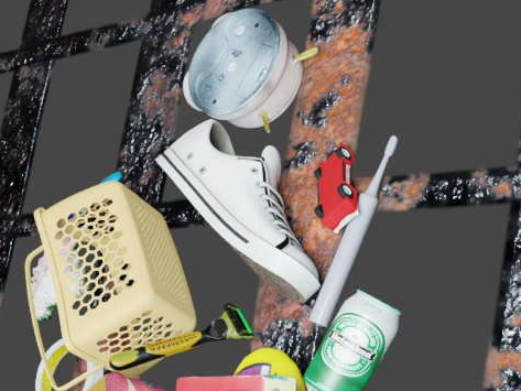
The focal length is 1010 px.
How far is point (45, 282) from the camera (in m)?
1.181
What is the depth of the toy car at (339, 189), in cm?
95.3
